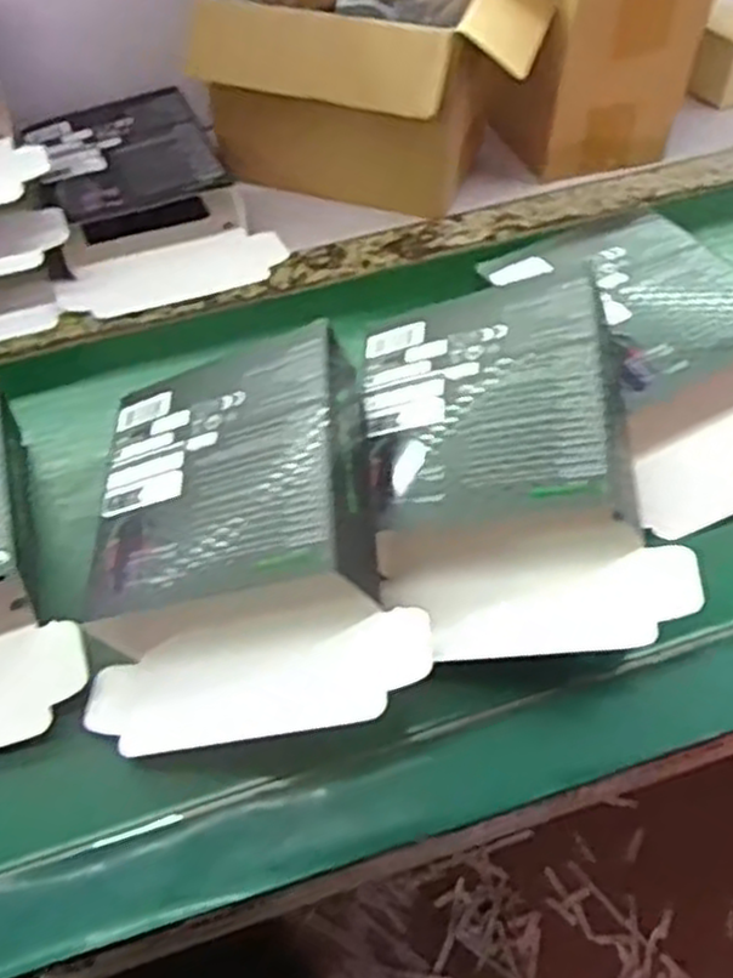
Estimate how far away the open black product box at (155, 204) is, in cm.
81.4
